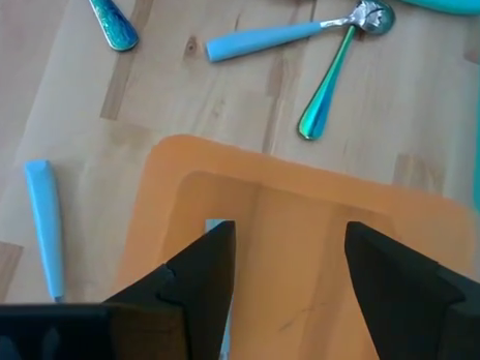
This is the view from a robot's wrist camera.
If something were placed exactly halfway between the pale blue handle at column 245, row 42 and the long thin handle at column 119, row 32, would it appear to the left of the pale blue handle at column 245, row 42?
Options: yes | no
yes
If the pale blue handle at column 245, row 42 and the long thin handle at column 119, row 32 traded places, would the pale blue handle at column 245, row 42 then be on the left or right of the long thin handle at column 119, row 32 in the photo?
Options: right | left
left
